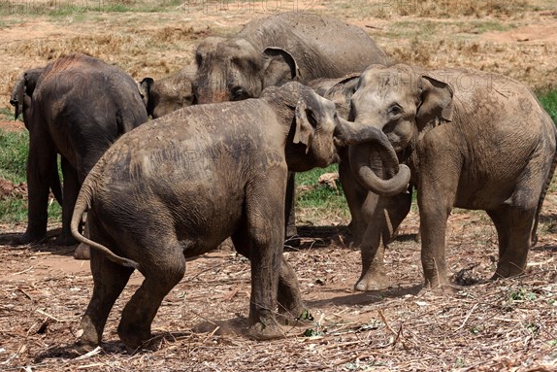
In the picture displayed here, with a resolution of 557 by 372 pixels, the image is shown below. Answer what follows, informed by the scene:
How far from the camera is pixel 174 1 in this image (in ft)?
167

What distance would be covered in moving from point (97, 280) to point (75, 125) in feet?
29.1

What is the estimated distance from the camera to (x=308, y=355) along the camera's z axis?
1358cm

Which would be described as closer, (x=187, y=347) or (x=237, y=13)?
(x=187, y=347)

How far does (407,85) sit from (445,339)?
4329 millimetres

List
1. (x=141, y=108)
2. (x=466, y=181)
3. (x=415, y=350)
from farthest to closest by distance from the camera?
(x=141, y=108) → (x=466, y=181) → (x=415, y=350)

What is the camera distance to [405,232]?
79.9ft

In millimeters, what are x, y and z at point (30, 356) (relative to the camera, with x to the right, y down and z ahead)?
(-1400, 964, 15078)

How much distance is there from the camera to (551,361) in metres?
12.2

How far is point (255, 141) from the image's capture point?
1484 centimetres

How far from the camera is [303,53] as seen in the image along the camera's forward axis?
2695 centimetres

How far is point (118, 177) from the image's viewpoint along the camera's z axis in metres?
14.3

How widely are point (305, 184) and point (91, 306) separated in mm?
13684

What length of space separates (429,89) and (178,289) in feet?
9.11

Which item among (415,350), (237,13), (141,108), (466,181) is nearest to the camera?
(415,350)

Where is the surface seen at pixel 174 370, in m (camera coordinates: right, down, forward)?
(-0.53, 0.94, 13.55)

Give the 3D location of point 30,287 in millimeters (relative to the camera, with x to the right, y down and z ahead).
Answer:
(-1868, 760, 20126)

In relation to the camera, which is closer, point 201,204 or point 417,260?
point 201,204

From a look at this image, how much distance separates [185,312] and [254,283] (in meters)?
2.47

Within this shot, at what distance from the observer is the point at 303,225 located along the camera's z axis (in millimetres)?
26047

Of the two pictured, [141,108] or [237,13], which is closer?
[141,108]

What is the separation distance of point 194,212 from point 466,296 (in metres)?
2.29

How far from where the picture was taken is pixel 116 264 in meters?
14.8
